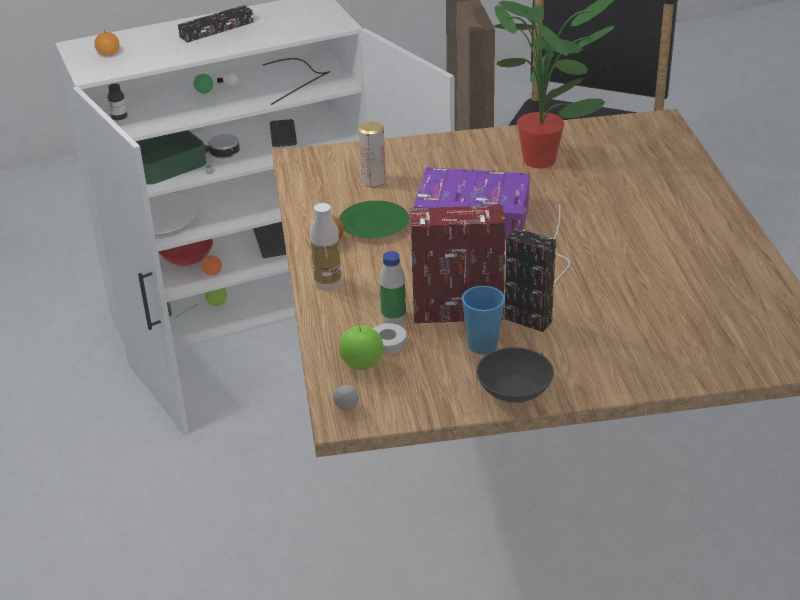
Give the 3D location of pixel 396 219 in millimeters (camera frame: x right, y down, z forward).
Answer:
(-7, -164, 2605)

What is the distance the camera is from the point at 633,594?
2940 mm

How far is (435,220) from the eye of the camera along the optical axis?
2219 millimetres

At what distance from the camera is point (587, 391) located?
85.08 inches

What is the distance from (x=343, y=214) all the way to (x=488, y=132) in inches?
18.70

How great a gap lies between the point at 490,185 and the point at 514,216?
4.52 inches

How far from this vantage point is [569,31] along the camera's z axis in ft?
12.401

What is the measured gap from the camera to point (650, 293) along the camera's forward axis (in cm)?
238.3

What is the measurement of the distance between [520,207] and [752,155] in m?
2.282

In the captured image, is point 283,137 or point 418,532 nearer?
point 418,532

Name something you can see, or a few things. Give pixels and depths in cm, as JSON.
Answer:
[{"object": "cup", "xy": [483, 318], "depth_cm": 219.3}, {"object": "bowl", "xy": [515, 374], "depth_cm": 219.6}]

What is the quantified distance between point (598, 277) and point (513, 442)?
1030 mm

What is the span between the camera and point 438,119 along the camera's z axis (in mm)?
3266

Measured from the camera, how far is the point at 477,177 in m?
2.621

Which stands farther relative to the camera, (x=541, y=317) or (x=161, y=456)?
(x=161, y=456)

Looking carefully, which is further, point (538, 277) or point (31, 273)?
point (31, 273)

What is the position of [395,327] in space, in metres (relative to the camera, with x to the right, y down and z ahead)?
(-0.008, 0.049, 2.291)

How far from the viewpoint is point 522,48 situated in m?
5.223
